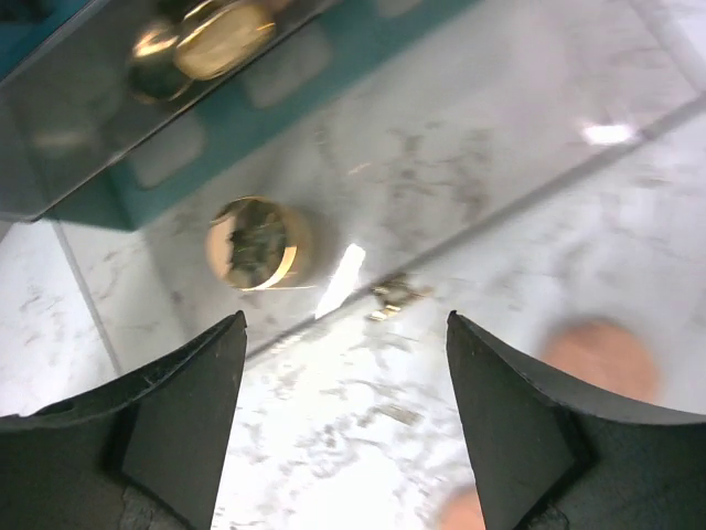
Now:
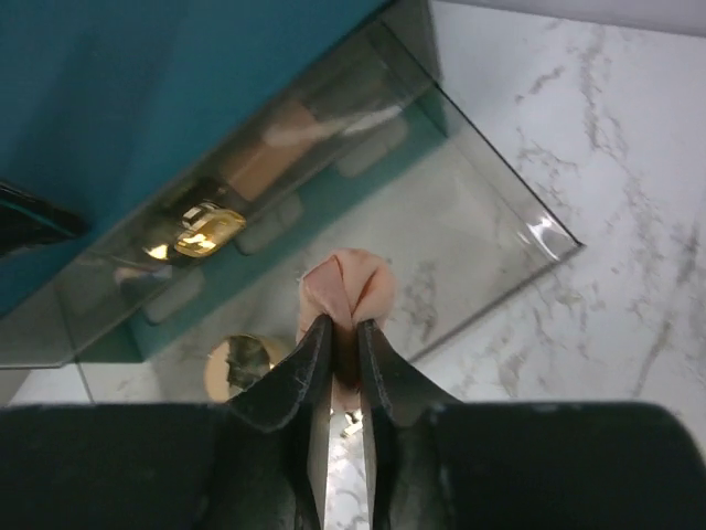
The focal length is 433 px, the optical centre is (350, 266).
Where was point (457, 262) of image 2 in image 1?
[519, 130]
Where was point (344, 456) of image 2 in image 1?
[363, 344]
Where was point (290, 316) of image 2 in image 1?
[310, 185]
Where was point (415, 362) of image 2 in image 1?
[454, 245]
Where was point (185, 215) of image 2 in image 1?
[187, 14]
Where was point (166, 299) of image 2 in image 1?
[159, 161]
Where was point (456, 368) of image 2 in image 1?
[502, 255]
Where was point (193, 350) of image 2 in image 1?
[192, 221]
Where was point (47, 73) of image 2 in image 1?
out of view
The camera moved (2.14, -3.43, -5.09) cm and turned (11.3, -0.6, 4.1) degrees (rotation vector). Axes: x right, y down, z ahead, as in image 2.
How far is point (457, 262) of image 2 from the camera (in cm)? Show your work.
Match in image 1: (519, 130)
Lens distortion: small
Without the rotation = (519, 130) rotated by (-11.3, 0.6, -4.1) degrees = (510, 208)
Parallax in y = 208 - 262 = -54 px
Pixels from centre = 208 - 266 = -58 px
Depth = (focal length * move down - pixels from centre * move ahead) / parallax = (433 * (-3.43) - (-58) * (-5.09)) / (-54) = (-1485.19 - 295.22) / (-54) = -1780.41 / (-54) = 33.0 cm
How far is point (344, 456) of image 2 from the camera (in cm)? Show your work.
Match in image 1: (363, 344)
Lens distortion: small
Without the rotation = (363, 344) rotated by (-11.3, 0.6, -4.1) degrees = (377, 435)
Parallax in x = 377 - 344 = 33 px
Pixels from centre = 377 - 350 = 27 px
Depth = (focal length * move right - pixels from centre * move ahead) / parallax = (433 * 2.14 - 27 * (-5.09)) / 33 = (926.62 - (-137.43)) / 33 = 1064.05 / 33 = 32.2 cm
